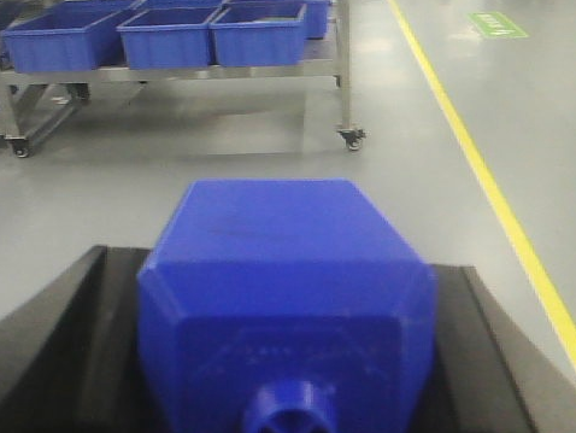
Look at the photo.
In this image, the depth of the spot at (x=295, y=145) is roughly 2.49 m.
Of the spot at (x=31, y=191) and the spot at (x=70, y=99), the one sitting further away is the spot at (x=70, y=99).
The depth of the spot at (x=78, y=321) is 0.09 m.
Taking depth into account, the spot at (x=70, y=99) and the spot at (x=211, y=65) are 1.12 m apart.
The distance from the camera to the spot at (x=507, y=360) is 0.09 m.
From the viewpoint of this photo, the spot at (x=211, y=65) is 2.29 m away.
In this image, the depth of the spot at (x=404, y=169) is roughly 2.26 m.
